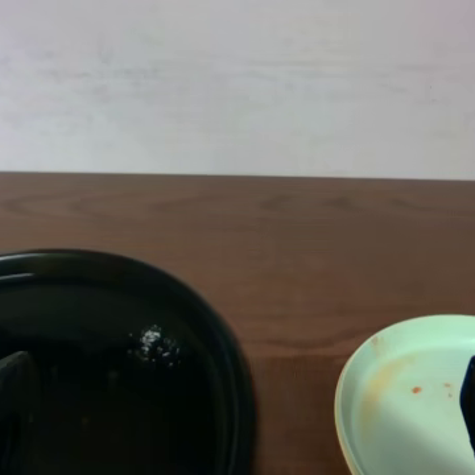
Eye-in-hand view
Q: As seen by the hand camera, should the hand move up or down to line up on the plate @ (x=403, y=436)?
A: The answer is down.
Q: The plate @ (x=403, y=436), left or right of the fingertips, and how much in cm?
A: Close to 9.4 centimeters right.
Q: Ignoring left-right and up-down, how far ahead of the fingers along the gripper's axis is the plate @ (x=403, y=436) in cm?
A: About 11.2 centimeters, forward only.
